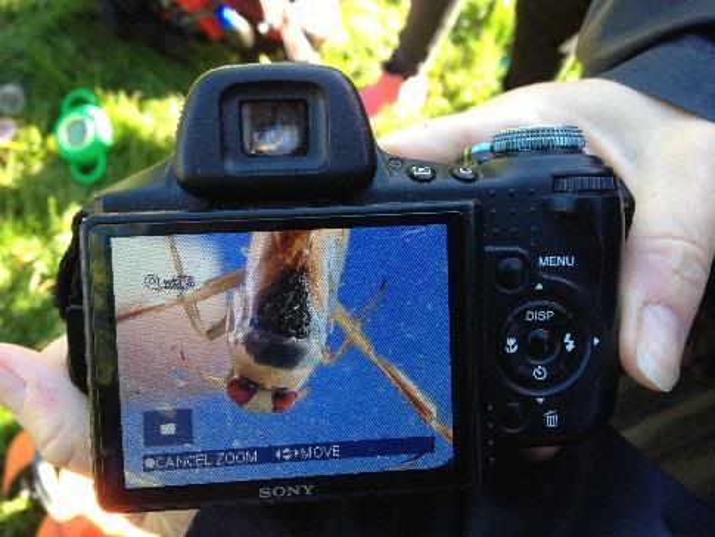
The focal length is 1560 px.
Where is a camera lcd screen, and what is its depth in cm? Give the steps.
Pixel: (283, 353)
Edge pixels: (118, 362), (448, 341)
Span in the image = sqrt((448 - 118)^2 + (362 - 341)^2) = 331 px
Actual span ≈ 6.3 cm
Distance = focal length * actual span / span in the image = 1560 * 6.3 / 331 = 29.7 cm
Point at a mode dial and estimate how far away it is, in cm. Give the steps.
Pixel: (538, 139)
Edge pixels: (491, 142), (583, 136)
Span in the image = sqrt((583 - 491)^2 + (142 - 136)^2) = 92 px
Actual span ≈ 1.8 cm
Distance = focal length * actual span / span in the image = 1560 * 1.8 / 92 = 30.5 cm
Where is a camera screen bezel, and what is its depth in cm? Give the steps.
Pixel: (252, 223)
Edge pixels: (87, 359), (473, 353)
Span in the image = sqrt((473 - 87)^2 + (359 - 353)^2) = 386 px
Actual span ≈ 7.3 cm
Distance = focal length * actual span / span in the image = 1560 * 7.3 / 386 = 29.5 cm
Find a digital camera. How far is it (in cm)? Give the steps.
Pixel: (335, 303)
Edge pixels: (70, 329), (614, 272)
Span in the image = sqrt((614 - 70)^2 + (329 - 272)^2) = 547 px
Actual span ≈ 10.4 cm
Distance = focal length * actual span / span in the image = 1560 * 10.4 / 547 = 29.7 cm
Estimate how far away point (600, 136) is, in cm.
33.5
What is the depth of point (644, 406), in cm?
35.0
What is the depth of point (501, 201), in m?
0.301
